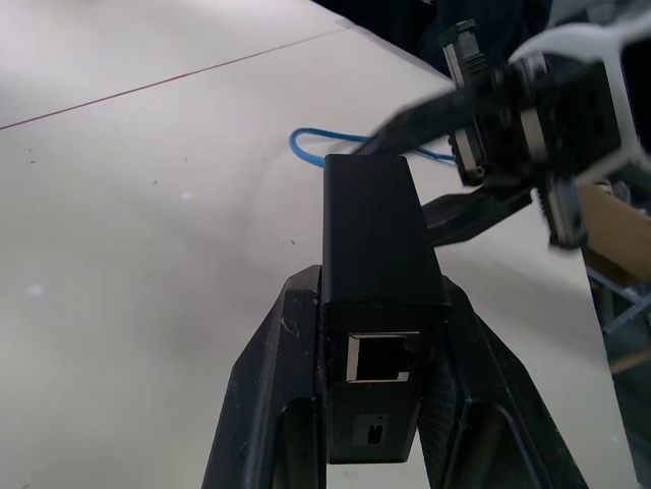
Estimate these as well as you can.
Operator: The spot at (409, 408) is how far from the small black box at (375, 276)? (Unit: inches)
Robot: 1.1 in
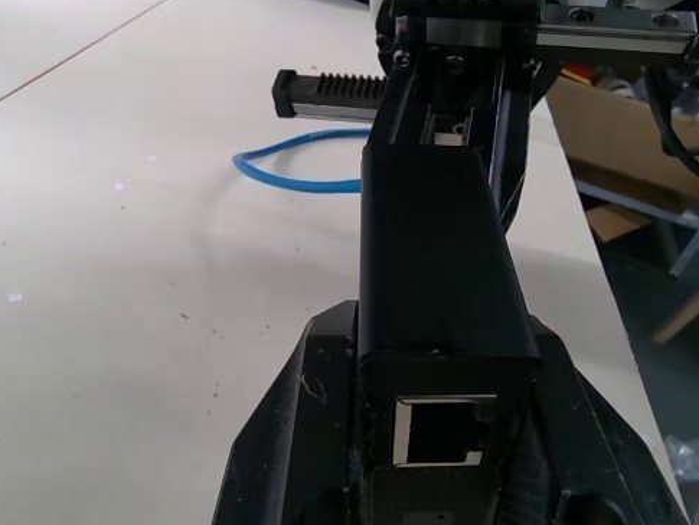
Operator: The spot at (438, 94) is how far from the small black box at (437, 273)?
(A) 6.6 in
(B) 1.5 in
(C) 3.1 in
Robot: C
